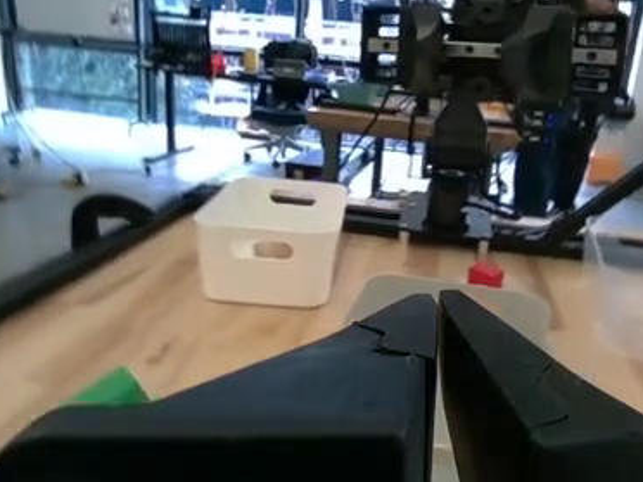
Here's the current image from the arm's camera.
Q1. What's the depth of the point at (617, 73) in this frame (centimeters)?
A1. approximately 34.5 cm

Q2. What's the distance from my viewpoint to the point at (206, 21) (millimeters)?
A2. approximately 4160 mm

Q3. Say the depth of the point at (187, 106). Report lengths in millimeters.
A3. approximately 4537 mm

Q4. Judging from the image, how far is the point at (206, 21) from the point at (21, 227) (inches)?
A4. approximately 78.4 in

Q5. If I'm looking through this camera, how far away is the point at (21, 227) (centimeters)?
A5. approximately 313.6 cm

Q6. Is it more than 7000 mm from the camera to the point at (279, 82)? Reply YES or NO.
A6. NO

